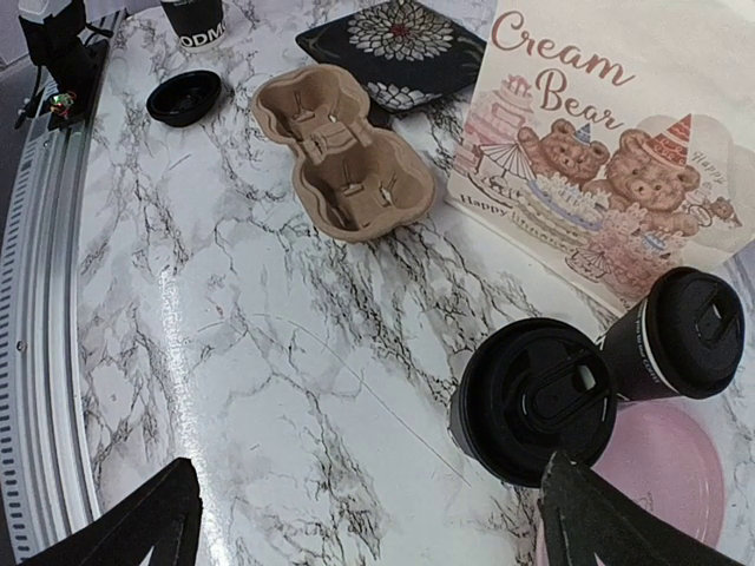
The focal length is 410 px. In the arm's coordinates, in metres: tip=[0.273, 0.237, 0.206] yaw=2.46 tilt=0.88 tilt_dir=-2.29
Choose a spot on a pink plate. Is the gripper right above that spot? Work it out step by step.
Pink plate: pixel (658, 460)
Where the gripper would land: (358, 466)
Gap right in the picture ~ 0.253 m
Gap up in the picture ~ -0.025 m
Picture right, in the arm's axes = (cos(yaw), sin(yaw)) = (cos(2.46), sin(2.46)) = (-0.777, 0.630)
Picture up, in the arm's axes = (-sin(yaw), cos(yaw)) = (-0.630, -0.777)
Move = gap right * picture right + gap up * picture up = 0.253 * (-0.777, 0.630) + (-0.025) * (-0.630, -0.777) = (-0.181, 0.179) m
Target = tip + move = (0.273, 0.237) + (-0.181, 0.179) = (0.092, 0.416) m
Length of the move = sqrt((-0.181)**2 + 0.179**2) = 0.255 m
Lined up (within 0.02 m)? 0.255 >= 0.02, so no
